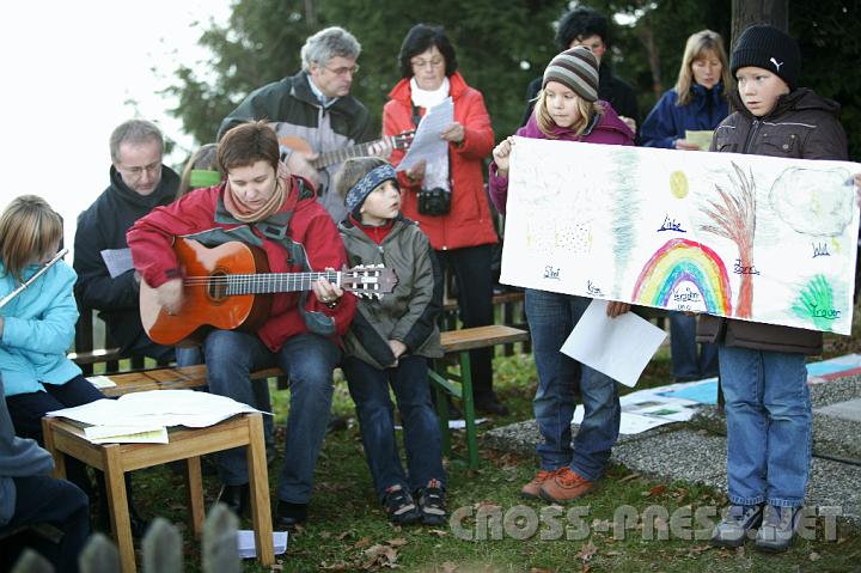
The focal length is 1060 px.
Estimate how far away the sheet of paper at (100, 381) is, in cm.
523.8
